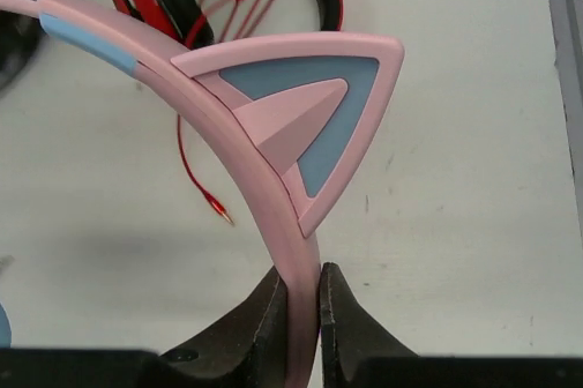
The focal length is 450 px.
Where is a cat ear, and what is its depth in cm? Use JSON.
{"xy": [315, 117], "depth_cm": 10.6}
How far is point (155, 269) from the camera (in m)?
0.37
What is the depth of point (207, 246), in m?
0.38
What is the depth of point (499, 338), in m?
0.37
